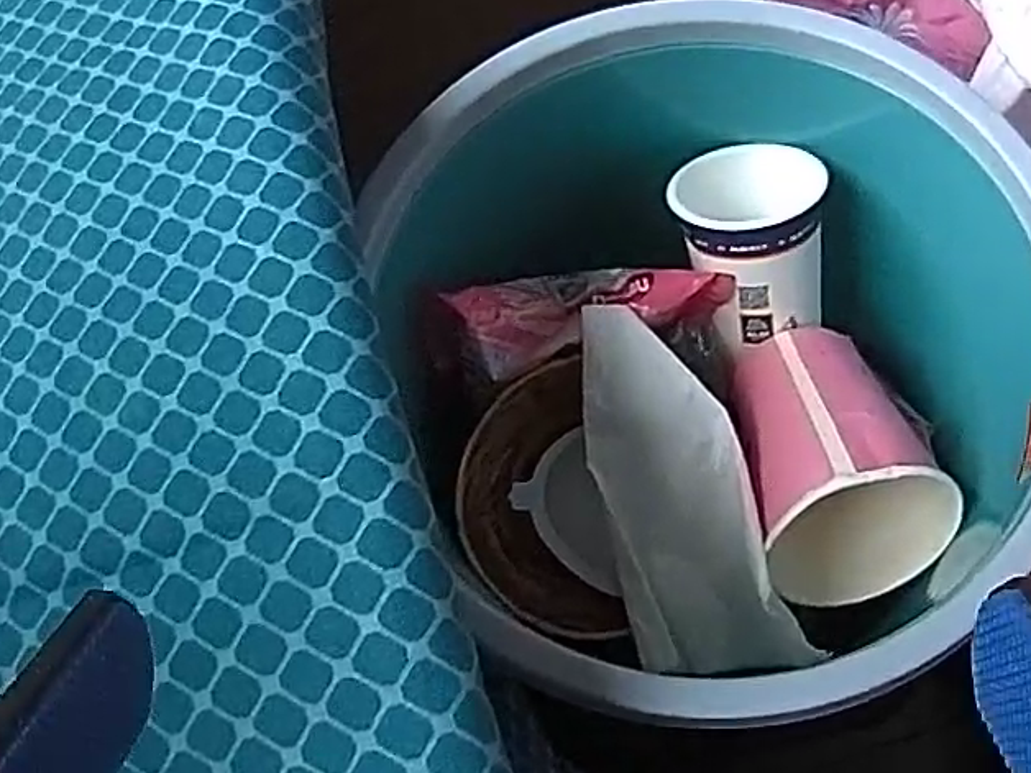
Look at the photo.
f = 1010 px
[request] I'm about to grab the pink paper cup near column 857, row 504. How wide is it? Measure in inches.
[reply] ~2.4 in
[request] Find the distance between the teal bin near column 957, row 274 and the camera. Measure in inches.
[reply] ~13.8 in
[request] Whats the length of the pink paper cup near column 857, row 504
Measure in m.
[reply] ~0.103 m
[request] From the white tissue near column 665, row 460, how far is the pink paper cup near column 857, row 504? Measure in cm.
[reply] ~7.0 cm
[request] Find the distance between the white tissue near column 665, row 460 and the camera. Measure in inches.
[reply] ~13.4 in
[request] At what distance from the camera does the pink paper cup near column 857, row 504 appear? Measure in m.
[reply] ~0.339 m
